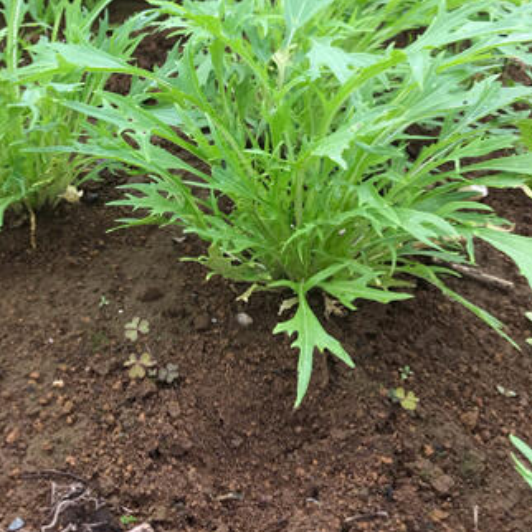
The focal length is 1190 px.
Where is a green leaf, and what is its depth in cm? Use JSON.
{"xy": [309, 342], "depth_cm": 78.5}
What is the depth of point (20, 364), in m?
0.86
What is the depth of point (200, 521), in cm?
77.1
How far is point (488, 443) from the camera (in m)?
0.82
